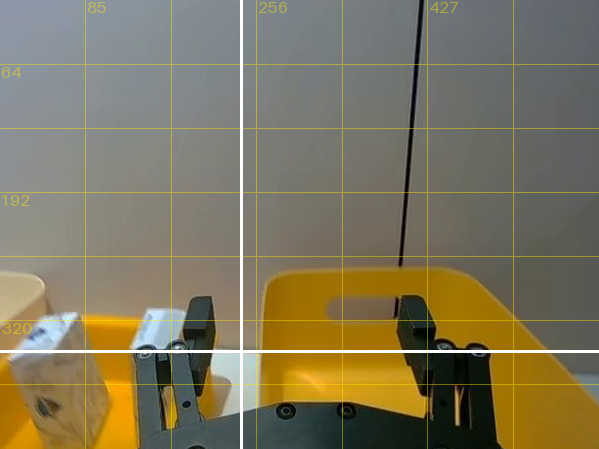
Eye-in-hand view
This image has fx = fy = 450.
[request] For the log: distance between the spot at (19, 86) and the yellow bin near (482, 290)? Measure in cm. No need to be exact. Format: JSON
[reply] {"answer_cm": 49}
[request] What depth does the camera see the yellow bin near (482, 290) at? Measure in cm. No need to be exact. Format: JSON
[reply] {"answer_cm": 41}
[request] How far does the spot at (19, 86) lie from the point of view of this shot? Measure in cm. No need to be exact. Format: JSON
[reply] {"answer_cm": 43}
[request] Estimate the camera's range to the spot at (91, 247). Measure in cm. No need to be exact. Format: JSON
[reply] {"answer_cm": 49}
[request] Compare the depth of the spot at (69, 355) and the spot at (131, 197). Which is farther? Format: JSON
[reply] {"answer": "spot at (131, 197)"}
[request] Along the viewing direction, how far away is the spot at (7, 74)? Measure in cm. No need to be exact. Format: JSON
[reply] {"answer_cm": 43}
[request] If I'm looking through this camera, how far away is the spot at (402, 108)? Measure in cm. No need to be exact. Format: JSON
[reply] {"answer_cm": 41}
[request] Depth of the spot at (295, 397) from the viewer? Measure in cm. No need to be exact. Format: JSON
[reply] {"answer_cm": 44}
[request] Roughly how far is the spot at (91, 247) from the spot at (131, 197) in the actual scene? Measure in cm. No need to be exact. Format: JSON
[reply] {"answer_cm": 8}
